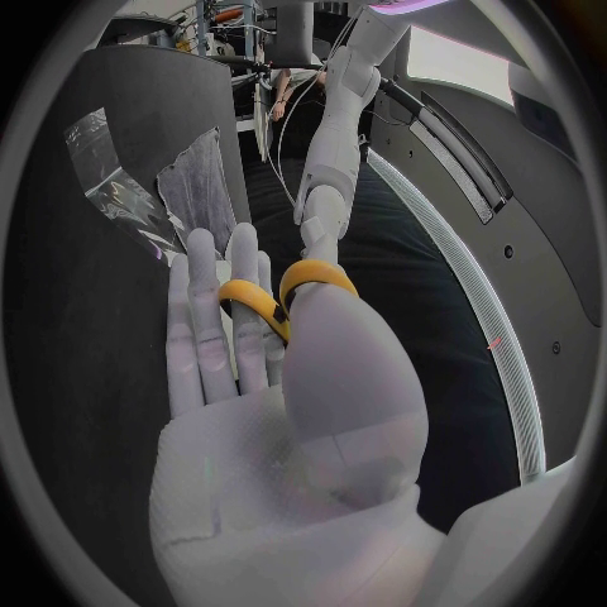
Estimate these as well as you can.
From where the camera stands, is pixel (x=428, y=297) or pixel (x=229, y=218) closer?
Pixel (x=229, y=218)
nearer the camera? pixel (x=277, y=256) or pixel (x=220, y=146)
Pixel (x=220, y=146)
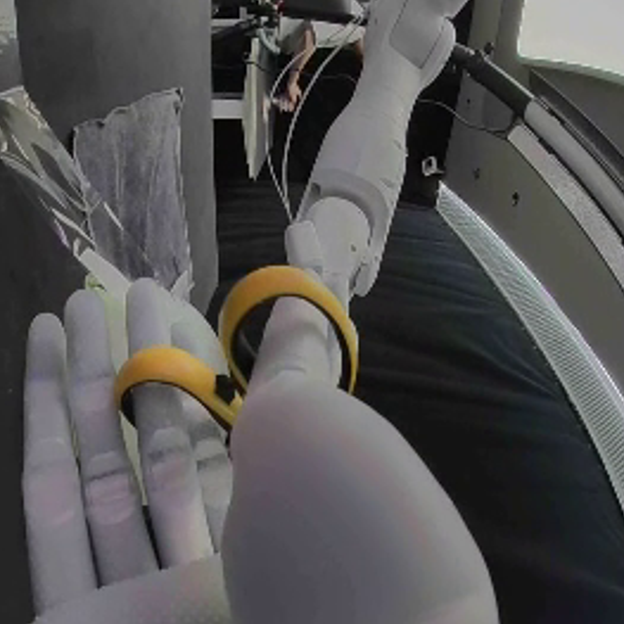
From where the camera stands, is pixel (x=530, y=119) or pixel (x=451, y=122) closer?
Pixel (x=530, y=119)
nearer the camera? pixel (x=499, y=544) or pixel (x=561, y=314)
Pixel (x=499, y=544)
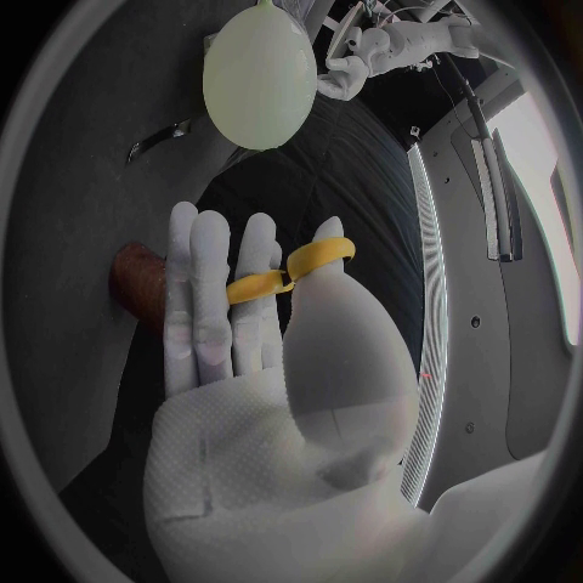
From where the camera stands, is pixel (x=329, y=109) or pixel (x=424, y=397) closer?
Pixel (x=424, y=397)
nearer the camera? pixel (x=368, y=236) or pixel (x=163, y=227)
Pixel (x=163, y=227)
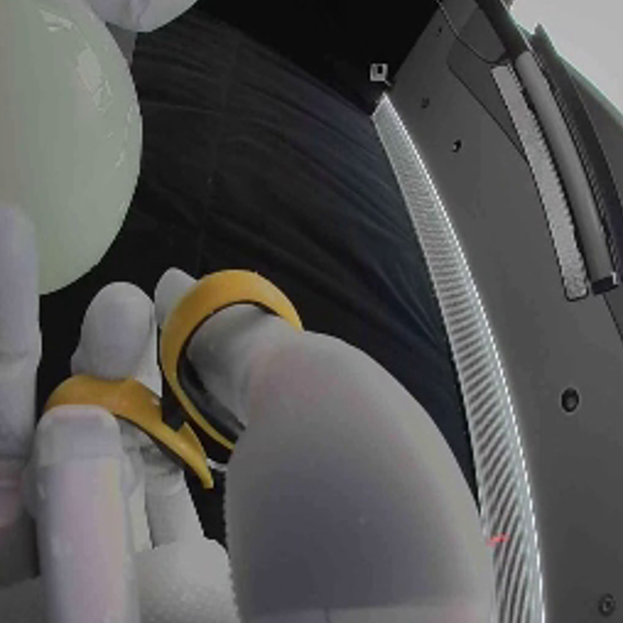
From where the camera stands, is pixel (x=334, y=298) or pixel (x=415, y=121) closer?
Pixel (x=334, y=298)
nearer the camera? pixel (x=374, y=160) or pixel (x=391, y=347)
Pixel (x=391, y=347)
